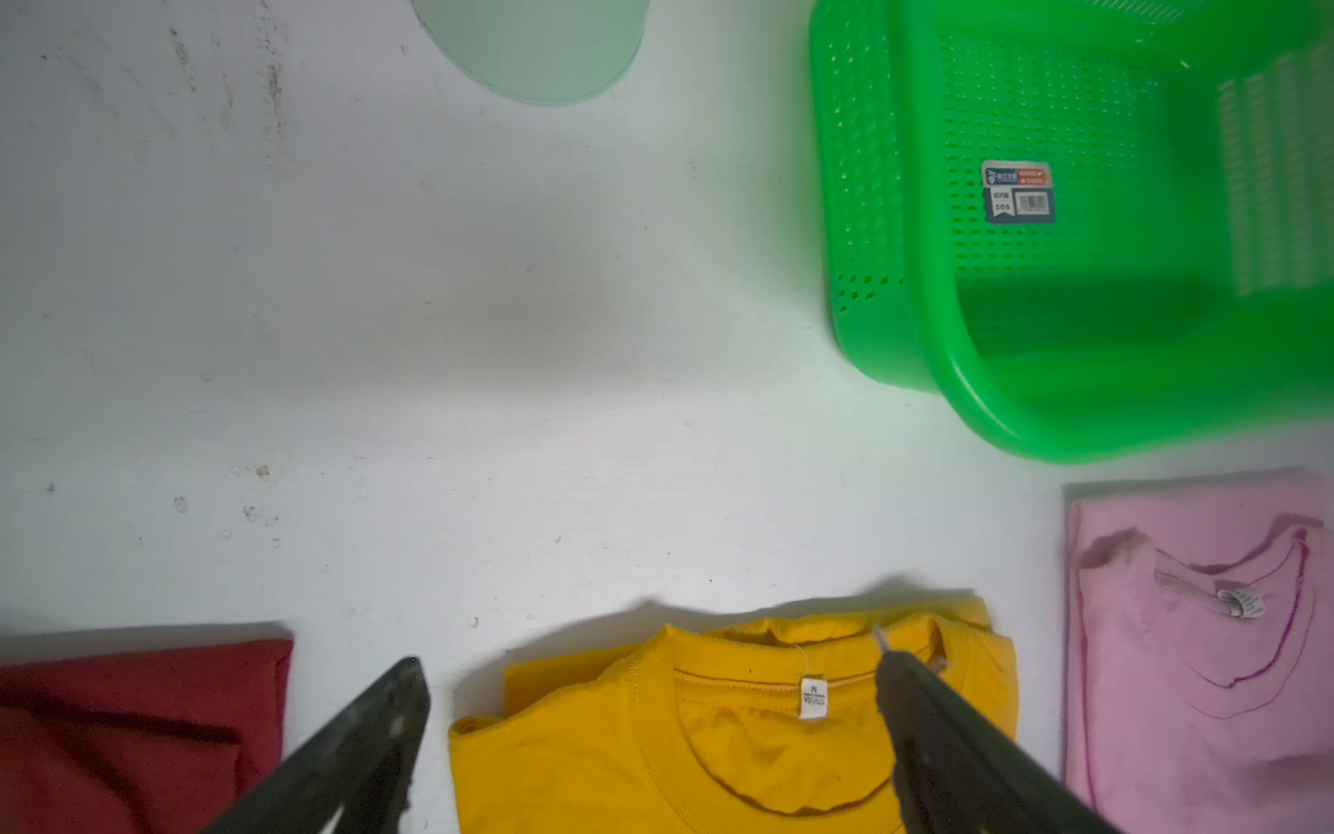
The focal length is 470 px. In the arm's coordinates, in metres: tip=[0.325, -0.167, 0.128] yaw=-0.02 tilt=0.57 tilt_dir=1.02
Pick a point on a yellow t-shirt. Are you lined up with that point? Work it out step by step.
Yellow t-shirt: at (660, 737)
Going straight down, the gripper lands at: (578, 537)
Error right in the image: about 0.032 m
Error up in the image: about -0.077 m
Image right, in the arm's axes = (cos(yaw), sin(yaw)) = (cos(-0.02), sin(-0.02)) = (1.000, -0.020)
Image up, in the arm's axes = (-sin(yaw), cos(yaw)) = (0.020, 1.000)
Move = error right * image right + error up * image up = 0.032 * (1.000, -0.020) + (-0.077) * (0.020, 1.000) = (0.030, -0.078) m
Goal = tip + move = (0.325, -0.167) + (0.030, -0.078) = (0.355, -0.245) m
Distance to move = sqrt(0.030^2 + (-0.078)^2) = 0.084 m
Lined up (within 0.02 m)? 0.084 >= 0.02, so no
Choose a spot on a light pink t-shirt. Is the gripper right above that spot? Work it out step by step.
Light pink t-shirt: at (1202, 690)
Going straight down, the gripper lands at: (578, 537)
Error right in the image: about 0.393 m
Error up in the image: about -0.116 m
Image right, in the arm's axes = (cos(yaw), sin(yaw)) = (cos(-0.02), sin(-0.02)) = (1.000, -0.020)
Image up, in the arm's axes = (-sin(yaw), cos(yaw)) = (0.020, 1.000)
Move = error right * image right + error up * image up = 0.393 * (1.000, -0.020) + (-0.116) * (0.020, 1.000) = (0.391, -0.124) m
Goal = tip + move = (0.325, -0.167) + (0.391, -0.124) = (0.716, -0.291) m
Distance to move = sqrt(0.391^2 + (-0.124)^2) = 0.410 m
Lined up (within 0.02 m)? 0.410 >= 0.02, so no
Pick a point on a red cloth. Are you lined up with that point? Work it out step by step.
Red cloth: at (136, 739)
Going straight down, the gripper lands at: (578, 537)
Error right in the image: about -0.145 m
Error up in the image: about -0.047 m
Image right, in the arm's axes = (cos(yaw), sin(yaw)) = (cos(-0.02), sin(-0.02)) = (1.000, -0.020)
Image up, in the arm's axes = (-sin(yaw), cos(yaw)) = (0.020, 1.000)
Move = error right * image right + error up * image up = -0.145 * (1.000, -0.020) + (-0.047) * (0.020, 1.000) = (-0.146, -0.044) m
Goal = tip + move = (0.325, -0.167) + (-0.146, -0.044) = (0.179, -0.211) m
Distance to move = sqrt((-0.146)^2 + (-0.044)^2) = 0.152 m
Lined up (within 0.02 m)? 0.152 >= 0.02, so no
